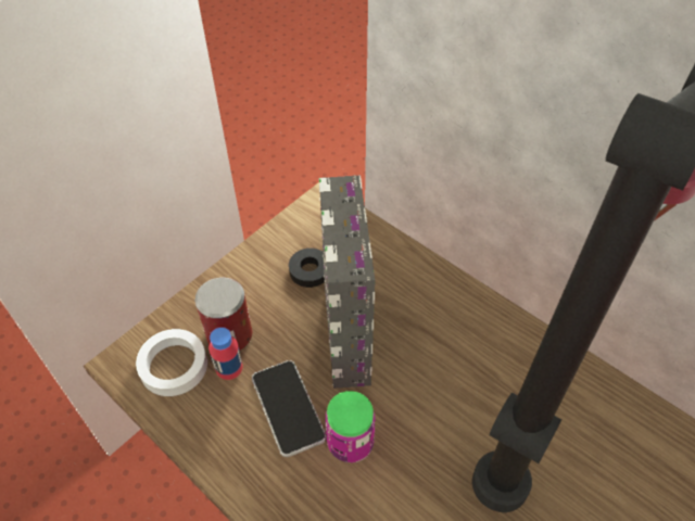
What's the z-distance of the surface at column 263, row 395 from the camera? 40.4 inches
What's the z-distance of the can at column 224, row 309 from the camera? 39.4 inches
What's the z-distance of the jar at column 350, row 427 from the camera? 35.4 inches
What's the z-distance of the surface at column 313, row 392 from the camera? 40.9 inches
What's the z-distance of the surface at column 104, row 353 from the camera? 42.6 inches
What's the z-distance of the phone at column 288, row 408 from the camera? 39.9 inches
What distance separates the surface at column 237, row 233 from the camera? 69.2 inches
